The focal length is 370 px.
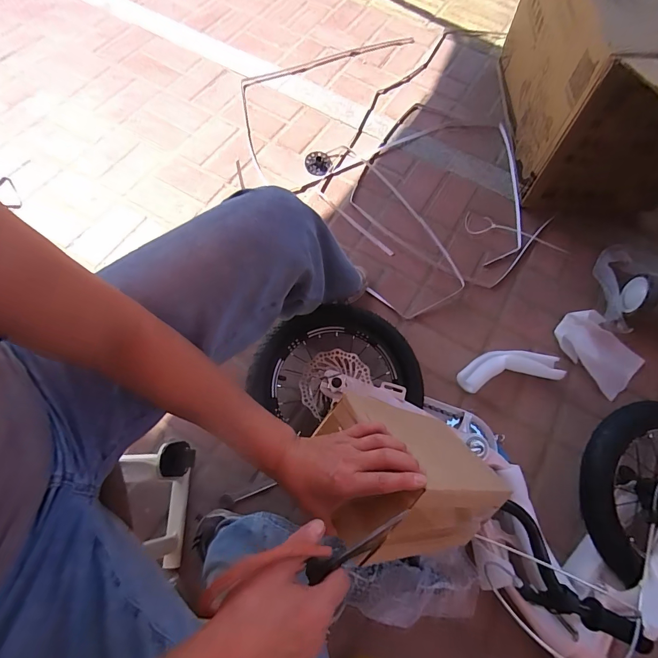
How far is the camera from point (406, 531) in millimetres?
382

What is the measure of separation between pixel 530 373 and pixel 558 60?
847 millimetres

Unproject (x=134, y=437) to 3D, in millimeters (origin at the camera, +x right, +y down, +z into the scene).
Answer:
(-223, 124, 426)

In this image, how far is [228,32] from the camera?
127.9 cm

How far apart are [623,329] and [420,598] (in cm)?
75.6

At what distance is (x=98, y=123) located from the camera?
1024mm

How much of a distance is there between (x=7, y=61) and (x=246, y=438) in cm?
150.4

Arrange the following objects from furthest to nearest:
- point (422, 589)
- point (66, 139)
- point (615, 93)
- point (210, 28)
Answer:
point (210, 28) → point (66, 139) → point (615, 93) → point (422, 589)

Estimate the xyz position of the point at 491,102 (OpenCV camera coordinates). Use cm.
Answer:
(50.6, -70.5, 116.0)

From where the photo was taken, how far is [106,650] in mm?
321

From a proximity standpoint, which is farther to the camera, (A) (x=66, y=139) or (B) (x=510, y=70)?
(B) (x=510, y=70)

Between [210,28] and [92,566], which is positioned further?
[210,28]

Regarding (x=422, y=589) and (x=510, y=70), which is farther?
(x=510, y=70)

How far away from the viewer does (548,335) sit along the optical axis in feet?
2.918

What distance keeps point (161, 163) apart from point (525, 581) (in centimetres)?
122.1

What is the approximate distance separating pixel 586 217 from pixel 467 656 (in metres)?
1.040

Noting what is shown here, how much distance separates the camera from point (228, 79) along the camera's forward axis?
1167mm

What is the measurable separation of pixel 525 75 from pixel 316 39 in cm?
69.5

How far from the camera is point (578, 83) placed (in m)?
0.779

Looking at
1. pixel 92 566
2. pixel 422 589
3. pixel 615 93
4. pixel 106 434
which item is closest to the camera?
pixel 92 566

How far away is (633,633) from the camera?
552 millimetres

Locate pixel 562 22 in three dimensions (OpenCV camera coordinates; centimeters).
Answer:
(59.4, -78.0, 94.7)

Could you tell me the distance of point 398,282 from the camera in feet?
3.047
